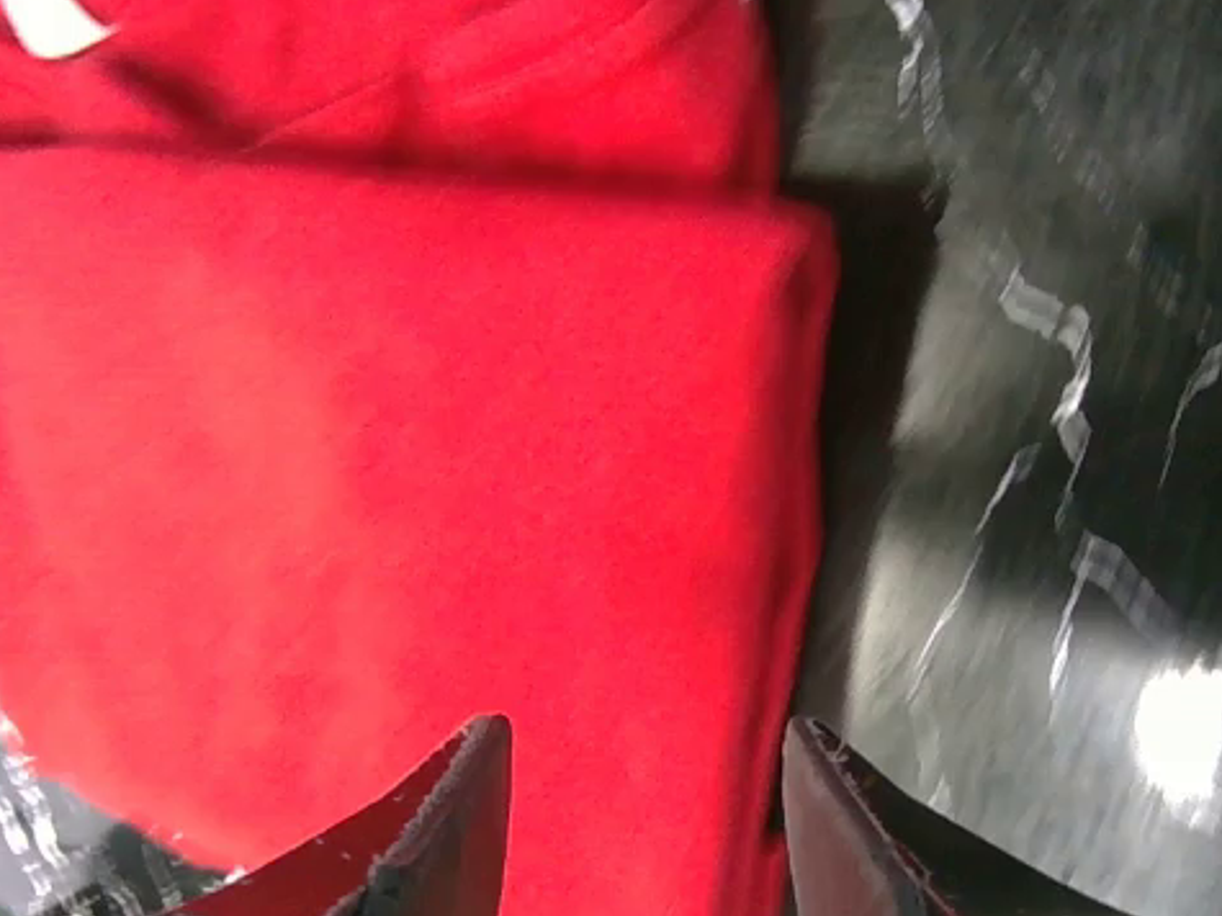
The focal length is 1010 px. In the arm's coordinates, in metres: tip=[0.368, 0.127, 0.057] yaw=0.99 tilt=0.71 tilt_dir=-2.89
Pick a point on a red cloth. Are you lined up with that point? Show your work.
Red cloth: at (351, 456)
Going straight down, the gripper lands at: (723, 673)
Gap right in the image ~ -0.080 m
Gap up in the image ~ 0.027 m
Image right, in the arm's axes = (cos(yaw), sin(yaw)) = (cos(0.99), sin(0.99)) = (0.549, 0.836)
Image up, in the arm's axes = (-sin(yaw), cos(yaw)) = (-0.836, 0.549)
Move = gap right * image right + gap up * image up = -0.080 * (0.549, 0.836) + 0.027 * (-0.836, 0.549) = (-0.066, -0.052) m
Target = tip + move = (0.368, 0.127) + (-0.066, -0.052) = (0.302, 0.075) m
Distance to move = sqrt((-0.066)**2 + (-0.052)**2) = 0.084 m
Lined up (within 0.02 m)? 0.084 >= 0.02, so no
